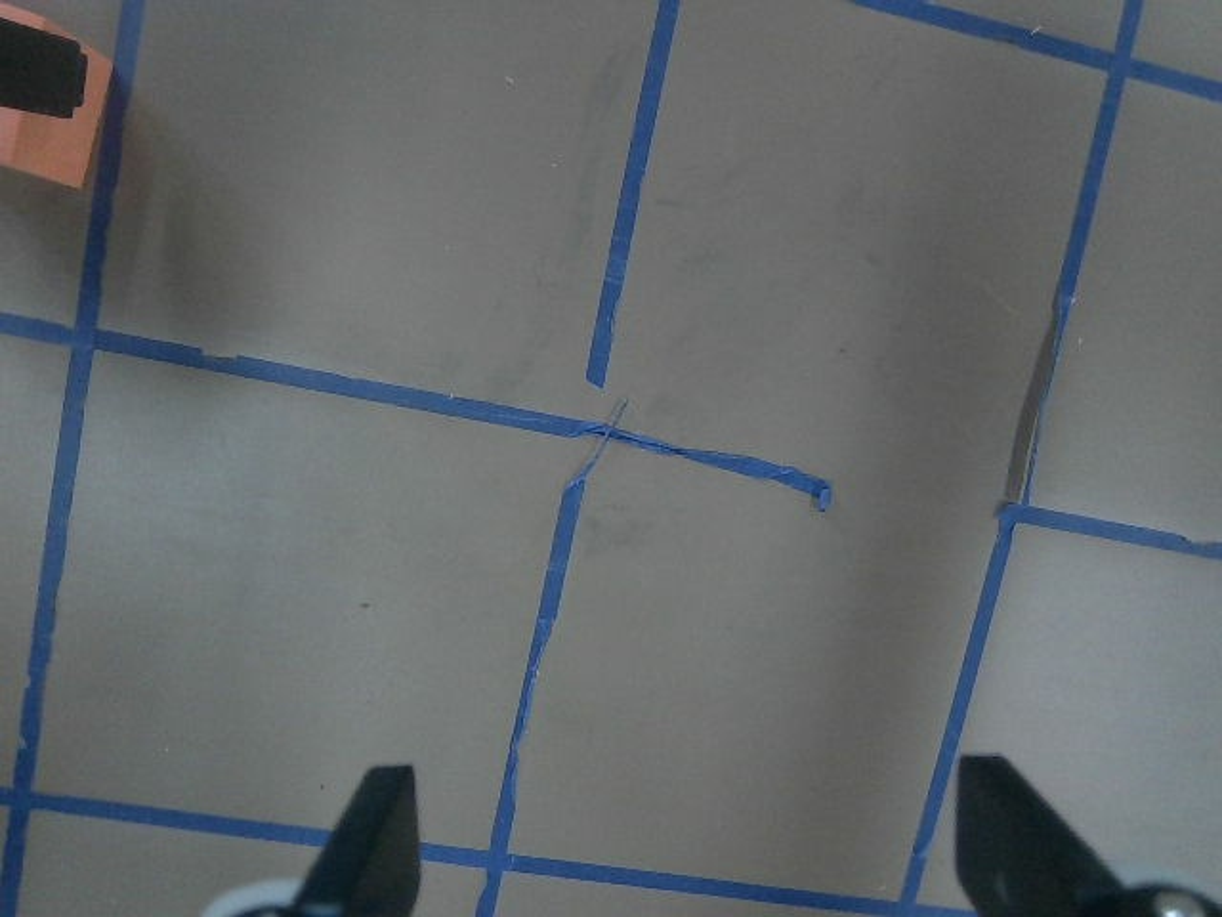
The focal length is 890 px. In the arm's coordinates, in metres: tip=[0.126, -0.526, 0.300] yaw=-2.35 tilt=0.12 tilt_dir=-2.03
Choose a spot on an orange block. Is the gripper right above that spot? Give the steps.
Orange block: pixel (41, 144)
Going straight down, the gripper lands at: (576, 528)
Error right in the image ≈ -0.224 m
Error up in the image ≈ 0.182 m
Image right, in the arm's axes = (cos(yaw), sin(yaw)) = (cos(-2.35), sin(-2.35)) = (-0.703, -0.711)
Image up, in the arm's axes = (-sin(yaw), cos(yaw)) = (0.711, -0.703)
Move = error right * image right + error up * image up = -0.224 * (-0.703, -0.711) + 0.182 * (0.711, -0.703) = (0.287, 0.031) m
New position = tip + move = (0.126, -0.526) + (0.287, 0.031) = (0.413, -0.495) m
Length of the move = sqrt(0.287^2 + 0.031^2) = 0.289 m
Lined up (within 0.02 m)? 0.289 >= 0.02, so no
